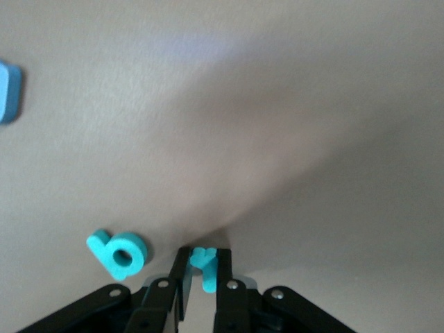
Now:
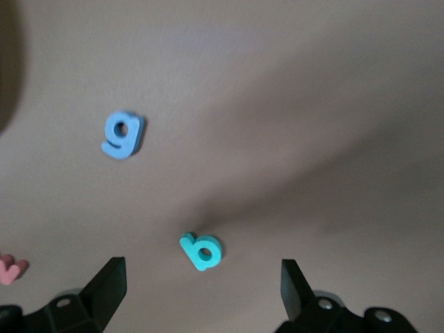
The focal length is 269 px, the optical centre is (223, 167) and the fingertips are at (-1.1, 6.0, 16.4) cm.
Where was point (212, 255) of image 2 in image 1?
[132, 259]
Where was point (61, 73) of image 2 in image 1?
out of view
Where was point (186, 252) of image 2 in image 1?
[97, 256]
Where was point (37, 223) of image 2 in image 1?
out of view
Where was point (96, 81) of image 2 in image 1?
out of view
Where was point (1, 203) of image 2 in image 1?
out of view
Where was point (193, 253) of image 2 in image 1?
[106, 257]
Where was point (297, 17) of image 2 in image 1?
out of view
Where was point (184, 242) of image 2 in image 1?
[94, 242]
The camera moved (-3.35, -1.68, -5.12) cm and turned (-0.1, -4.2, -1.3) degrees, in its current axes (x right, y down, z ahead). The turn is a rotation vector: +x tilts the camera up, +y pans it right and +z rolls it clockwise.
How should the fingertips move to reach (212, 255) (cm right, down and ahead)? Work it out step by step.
In image 1: (132, 259)
Lens distortion: small
With the camera's turn undone = (132, 259) rotated by (0.1, 4.2, 1.3) degrees = (152, 255)
Shift in x = 152 − 212 = -60 px
Pixels from centre = 152 − 223 = -71 px
Depth = (focal length × move right − pixels from centre × move ahead) / shift = (269 × (-3.35) − (-71) × (-5.12)) / (-60) = (-901.15 − 363.52) / (-60) = -1264.67 / (-60) = 21.1 cm
Right of the camera = (x − centre x) × depth / focal length = (212 − 223) × 21.1 / 269 = -0.9 cm
Down from the camera = (y − centre y) × depth / focal length = (255 − 167) × 21.1 / 269 = 6.9 cm
From the fingertips = (right, down, depth) − fingertips = (-0.9, 6.9, 21.1) − (-1.1, 6.0, 16.4) = (0.2, 0.9, 4.7) cm
Between the fingers? no
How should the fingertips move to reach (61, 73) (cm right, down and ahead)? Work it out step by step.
In image 1: out of view, so can't triangulate
Depth ≈ 18.9 cm
Right of the camera ≈ -11.5 cm
Down from the camera ≈ -6.7 cm
From the fingertips = (right, down, depth) − fingertips = (-11.5, -6.7, 18.9) − (-1.1, 6.0, 16.4) = (-10.4, -12.7, 2.5) cm
Between the fingers? no
